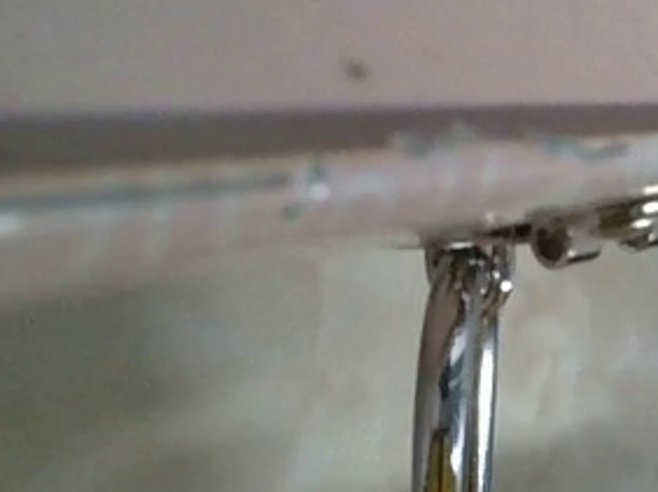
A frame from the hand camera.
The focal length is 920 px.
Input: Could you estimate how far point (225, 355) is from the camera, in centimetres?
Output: 12.9
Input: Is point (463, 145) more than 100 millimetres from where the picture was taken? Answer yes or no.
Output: No
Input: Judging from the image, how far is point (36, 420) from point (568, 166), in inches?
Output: 3.0
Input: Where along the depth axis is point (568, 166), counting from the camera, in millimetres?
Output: 59
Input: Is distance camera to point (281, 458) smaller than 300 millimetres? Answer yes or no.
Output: Yes
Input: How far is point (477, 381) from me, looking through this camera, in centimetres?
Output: 7.0
